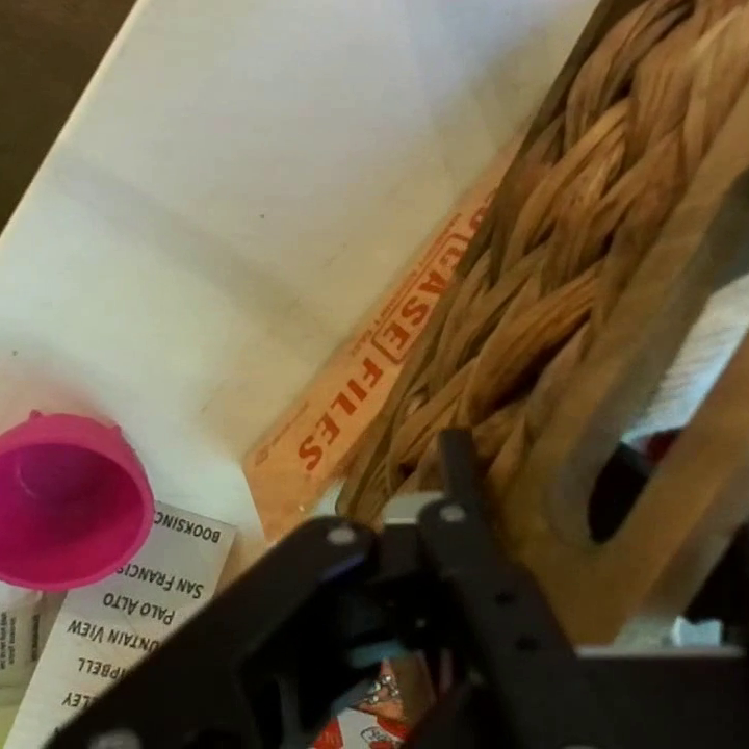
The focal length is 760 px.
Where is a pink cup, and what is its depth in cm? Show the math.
Position in the image: (54, 506)
Edge pixels: (1, 435), (102, 578)
Size in pixels = sqrt((102 - 1)**2 + (578 - 435)**2) = 175 px
Physical size ~ 5.8 cm
Distance from the camera = focal length * physical size / size in pixels = 760 * 5.8 / 175 = 25.2 cm
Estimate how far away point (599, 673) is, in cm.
9.3
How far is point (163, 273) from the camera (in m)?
0.253
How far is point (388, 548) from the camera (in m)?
0.127
